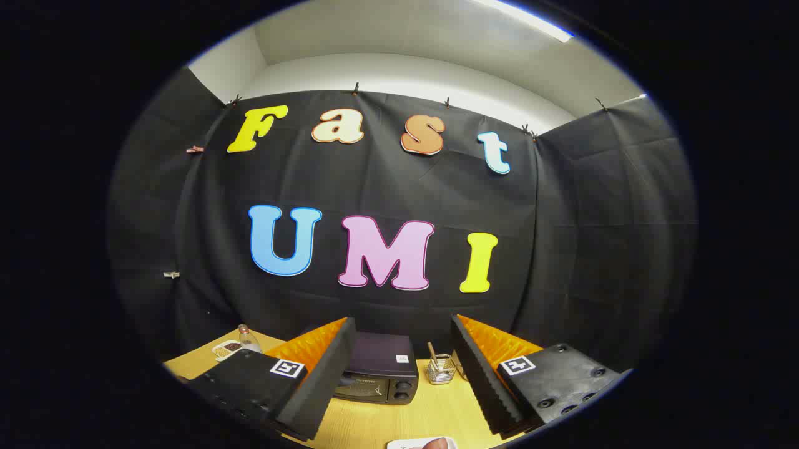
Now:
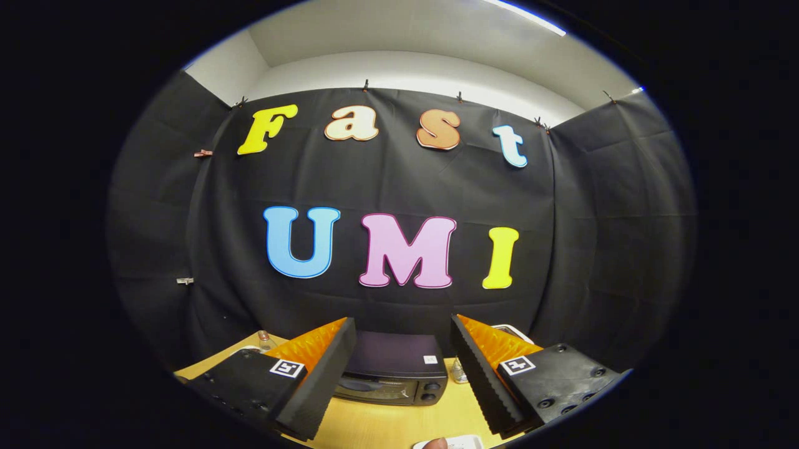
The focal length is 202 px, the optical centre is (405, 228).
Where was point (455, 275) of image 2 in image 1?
[432, 278]
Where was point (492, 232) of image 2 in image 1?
[470, 237]
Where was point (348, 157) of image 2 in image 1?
[332, 159]
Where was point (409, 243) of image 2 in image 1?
[388, 245]
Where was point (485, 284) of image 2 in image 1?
[463, 288]
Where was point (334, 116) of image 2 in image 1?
[322, 118]
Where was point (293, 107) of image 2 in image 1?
[284, 108]
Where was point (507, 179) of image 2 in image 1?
[489, 186]
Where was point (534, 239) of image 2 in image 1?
[513, 245]
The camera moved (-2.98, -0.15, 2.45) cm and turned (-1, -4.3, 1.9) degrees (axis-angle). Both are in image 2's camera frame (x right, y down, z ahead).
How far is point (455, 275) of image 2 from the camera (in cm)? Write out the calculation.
Same point in image 1: (432, 278)
Lens distortion: too large to triangulate
Depth ≈ 93.8 cm
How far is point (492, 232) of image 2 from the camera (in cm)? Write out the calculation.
Same point in image 1: (470, 237)
Lens distortion: small
Without the rotation = (470, 237) rotated by (1, 4.3, -1.9) degrees = (487, 231)
Disparity in x = 487 − 492 = -5 px, too small to triangulate
Depth ≈ 102.1 cm
